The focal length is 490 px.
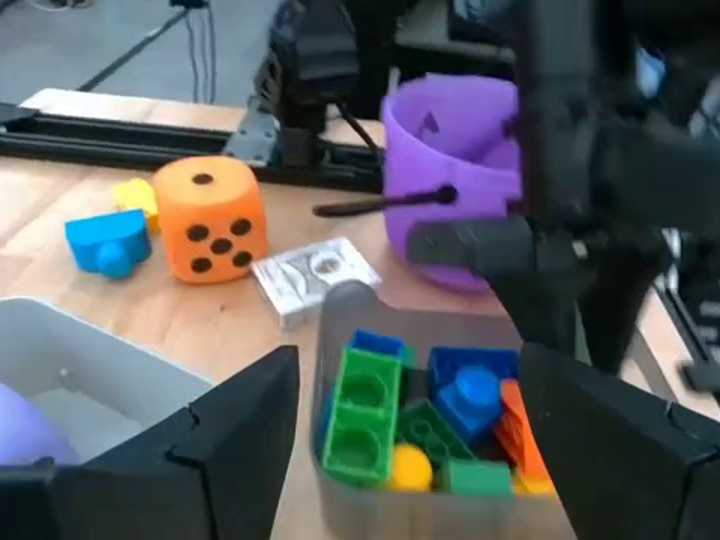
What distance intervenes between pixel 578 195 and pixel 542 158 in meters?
0.024

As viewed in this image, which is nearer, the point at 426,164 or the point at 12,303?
the point at 12,303

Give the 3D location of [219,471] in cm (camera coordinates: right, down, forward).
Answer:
(-1.8, 2.6, 6.3)

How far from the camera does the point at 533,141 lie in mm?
226

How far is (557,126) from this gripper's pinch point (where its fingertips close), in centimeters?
15.7

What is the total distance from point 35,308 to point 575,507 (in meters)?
0.300

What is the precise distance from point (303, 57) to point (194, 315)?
0.249m

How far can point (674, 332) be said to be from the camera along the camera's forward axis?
41.2cm

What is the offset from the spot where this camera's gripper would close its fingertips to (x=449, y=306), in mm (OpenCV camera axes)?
(65, 11, 303)

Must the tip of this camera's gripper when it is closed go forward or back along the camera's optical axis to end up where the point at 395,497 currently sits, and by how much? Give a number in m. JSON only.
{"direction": "forward", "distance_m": 0.104}

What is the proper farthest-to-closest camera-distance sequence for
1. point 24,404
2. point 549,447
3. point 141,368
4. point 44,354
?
point 44,354 > point 141,368 > point 24,404 > point 549,447

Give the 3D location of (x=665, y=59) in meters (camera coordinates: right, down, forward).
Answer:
(0.128, -0.088, 0.202)

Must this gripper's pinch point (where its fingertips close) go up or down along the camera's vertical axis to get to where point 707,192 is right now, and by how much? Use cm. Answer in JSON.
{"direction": "up", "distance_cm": 4.9}

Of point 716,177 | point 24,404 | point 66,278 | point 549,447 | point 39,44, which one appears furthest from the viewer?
point 39,44

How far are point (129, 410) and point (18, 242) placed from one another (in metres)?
0.234

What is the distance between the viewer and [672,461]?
60 millimetres

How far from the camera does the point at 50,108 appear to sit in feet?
2.012

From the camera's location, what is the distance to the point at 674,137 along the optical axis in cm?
19.0

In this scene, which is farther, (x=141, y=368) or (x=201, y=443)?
(x=141, y=368)

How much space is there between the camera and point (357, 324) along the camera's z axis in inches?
12.29

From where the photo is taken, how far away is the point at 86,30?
10.612 ft

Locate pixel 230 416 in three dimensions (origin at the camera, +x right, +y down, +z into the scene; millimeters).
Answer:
(-19, 21, 70)

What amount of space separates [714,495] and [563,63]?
0.673 ft

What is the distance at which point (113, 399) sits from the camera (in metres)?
0.308

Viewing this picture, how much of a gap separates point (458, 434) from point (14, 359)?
0.273 meters

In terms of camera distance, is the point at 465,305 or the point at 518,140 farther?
the point at 465,305

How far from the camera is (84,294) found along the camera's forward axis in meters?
0.393
